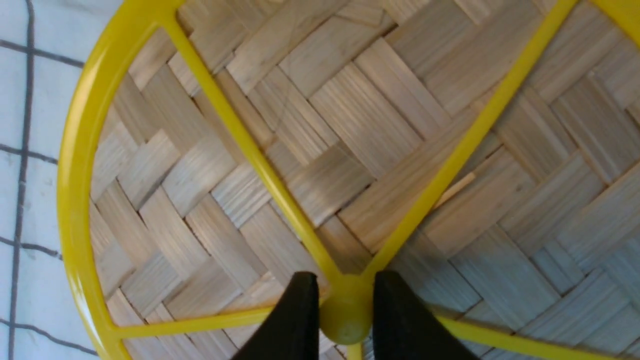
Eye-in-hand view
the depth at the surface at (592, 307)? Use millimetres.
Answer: about 124 millimetres
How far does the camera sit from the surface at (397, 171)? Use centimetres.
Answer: about 12.3 centimetres
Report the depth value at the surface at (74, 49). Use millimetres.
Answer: about 157 millimetres
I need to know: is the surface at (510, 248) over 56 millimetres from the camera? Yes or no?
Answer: yes
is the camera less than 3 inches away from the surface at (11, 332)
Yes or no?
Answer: no
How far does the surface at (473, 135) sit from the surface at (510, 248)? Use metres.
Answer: about 0.032 metres
